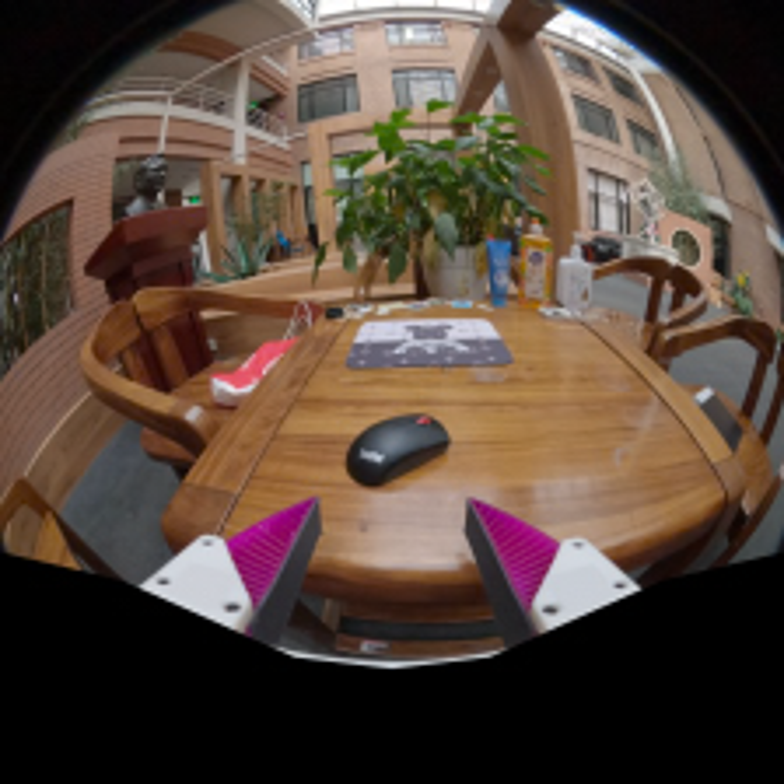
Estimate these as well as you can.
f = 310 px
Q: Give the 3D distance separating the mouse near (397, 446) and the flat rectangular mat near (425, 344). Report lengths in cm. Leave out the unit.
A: 27.3
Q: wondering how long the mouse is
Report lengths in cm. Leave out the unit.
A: 9.3
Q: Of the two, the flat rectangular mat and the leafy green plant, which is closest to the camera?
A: flat rectangular mat
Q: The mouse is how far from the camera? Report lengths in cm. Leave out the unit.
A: 25.9
